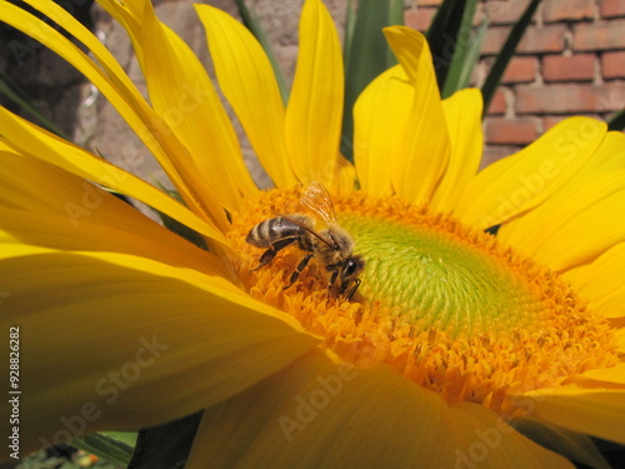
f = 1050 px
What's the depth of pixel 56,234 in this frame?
~0.08 m

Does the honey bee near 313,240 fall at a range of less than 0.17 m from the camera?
Yes

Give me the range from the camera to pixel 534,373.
~0.11 m

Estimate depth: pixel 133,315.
~0.08 m

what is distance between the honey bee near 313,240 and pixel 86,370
~0.05 m

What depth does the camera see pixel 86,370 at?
~0.08 m

